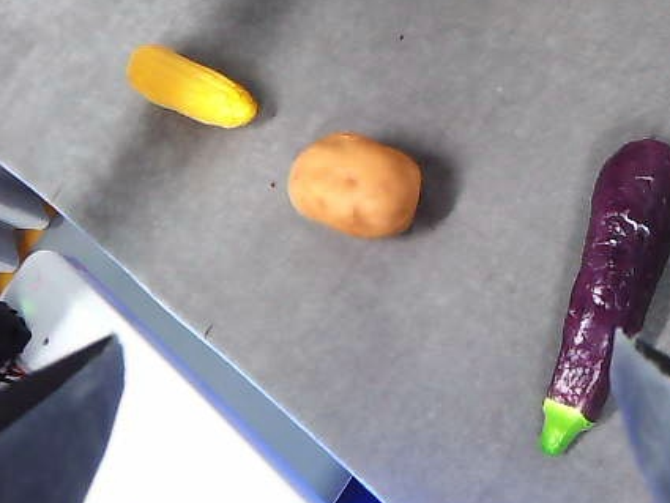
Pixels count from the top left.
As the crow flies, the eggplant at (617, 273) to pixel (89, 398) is 29 cm.
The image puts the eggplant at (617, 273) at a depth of 34 cm.
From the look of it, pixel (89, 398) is 12 cm from the camera.
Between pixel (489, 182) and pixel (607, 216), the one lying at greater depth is pixel (489, 182).
